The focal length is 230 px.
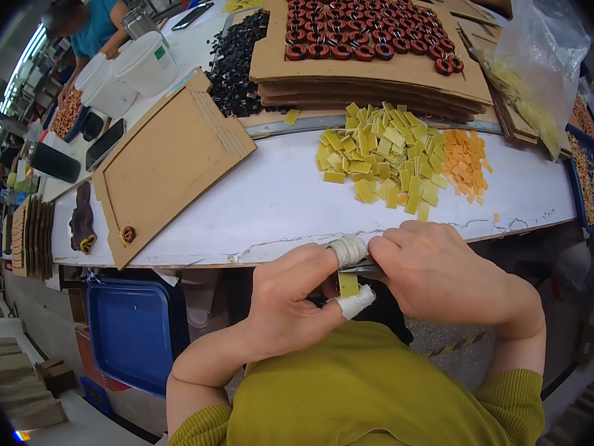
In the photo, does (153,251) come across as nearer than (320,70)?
No

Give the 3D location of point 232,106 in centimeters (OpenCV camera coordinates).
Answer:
(-10.5, -19.1, 32.8)

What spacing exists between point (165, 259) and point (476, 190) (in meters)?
0.51

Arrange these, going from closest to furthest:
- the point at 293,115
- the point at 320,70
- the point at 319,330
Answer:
the point at 319,330 → the point at 320,70 → the point at 293,115

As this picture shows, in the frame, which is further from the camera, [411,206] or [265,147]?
[265,147]

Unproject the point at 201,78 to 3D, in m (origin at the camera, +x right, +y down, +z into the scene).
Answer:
(-0.177, -0.267, 0.335)

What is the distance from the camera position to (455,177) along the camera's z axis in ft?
0.90

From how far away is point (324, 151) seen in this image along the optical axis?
0.30 m

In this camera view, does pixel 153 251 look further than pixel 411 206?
Yes

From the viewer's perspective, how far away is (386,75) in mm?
226

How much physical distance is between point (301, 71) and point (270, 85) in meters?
0.06

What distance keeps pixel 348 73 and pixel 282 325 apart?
279mm

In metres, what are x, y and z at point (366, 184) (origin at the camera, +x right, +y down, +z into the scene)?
(0.092, -0.051, 0.292)

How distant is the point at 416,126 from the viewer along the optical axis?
0.27m

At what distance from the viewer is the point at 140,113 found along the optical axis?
1.267 feet

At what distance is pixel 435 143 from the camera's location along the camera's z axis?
0.936ft

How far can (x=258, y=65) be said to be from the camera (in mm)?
240

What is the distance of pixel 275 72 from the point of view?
240 millimetres

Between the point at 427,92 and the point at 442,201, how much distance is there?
15.6cm

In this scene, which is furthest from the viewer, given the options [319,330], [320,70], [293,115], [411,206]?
[293,115]

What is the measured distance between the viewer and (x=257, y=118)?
328 mm

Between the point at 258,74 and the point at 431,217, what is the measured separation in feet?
0.98

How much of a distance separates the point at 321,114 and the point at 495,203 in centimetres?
31.9
